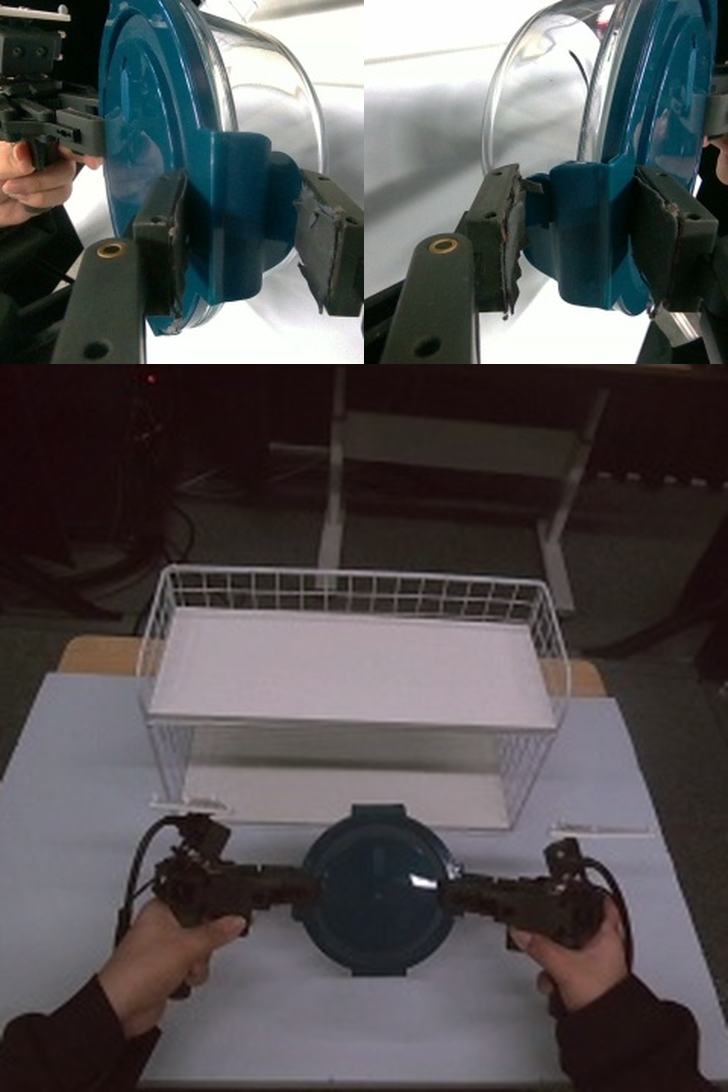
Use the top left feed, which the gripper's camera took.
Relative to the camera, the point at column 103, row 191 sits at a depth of 475 millimetres.
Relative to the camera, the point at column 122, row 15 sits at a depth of 150 millimetres.
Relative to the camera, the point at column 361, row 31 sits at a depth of 250 millimetres.
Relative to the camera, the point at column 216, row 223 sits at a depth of 84 millimetres.
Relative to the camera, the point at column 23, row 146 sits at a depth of 249 millimetres.
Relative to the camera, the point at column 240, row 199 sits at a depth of 84 millimetres.
